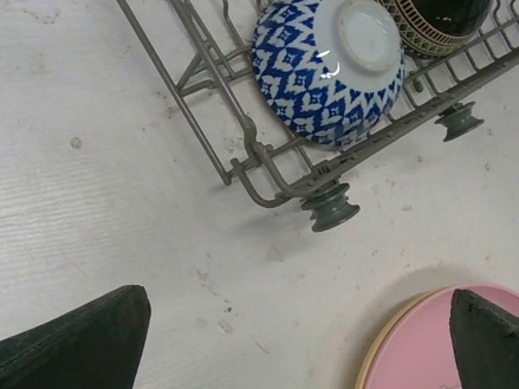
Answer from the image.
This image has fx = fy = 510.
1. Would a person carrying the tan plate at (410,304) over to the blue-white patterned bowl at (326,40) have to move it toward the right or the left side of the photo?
left
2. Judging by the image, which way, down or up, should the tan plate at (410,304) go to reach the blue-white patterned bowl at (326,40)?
up
